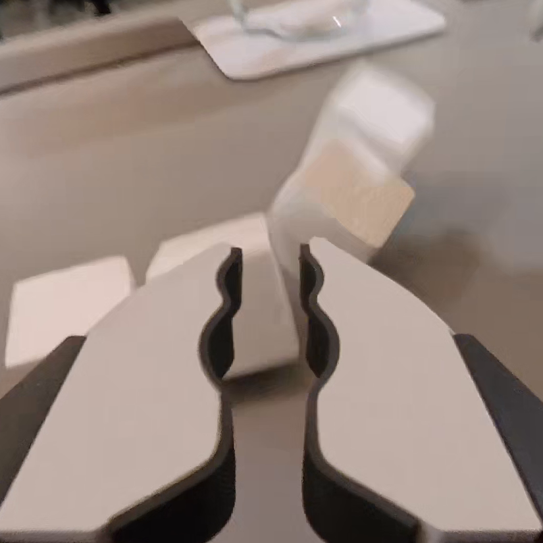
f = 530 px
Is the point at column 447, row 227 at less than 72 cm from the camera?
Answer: yes
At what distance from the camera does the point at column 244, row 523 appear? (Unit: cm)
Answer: 19 cm
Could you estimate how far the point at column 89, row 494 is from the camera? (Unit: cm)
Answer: 7 cm
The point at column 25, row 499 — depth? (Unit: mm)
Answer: 66 mm
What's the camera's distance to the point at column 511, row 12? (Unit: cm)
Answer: 52 cm
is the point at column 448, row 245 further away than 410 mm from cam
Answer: no
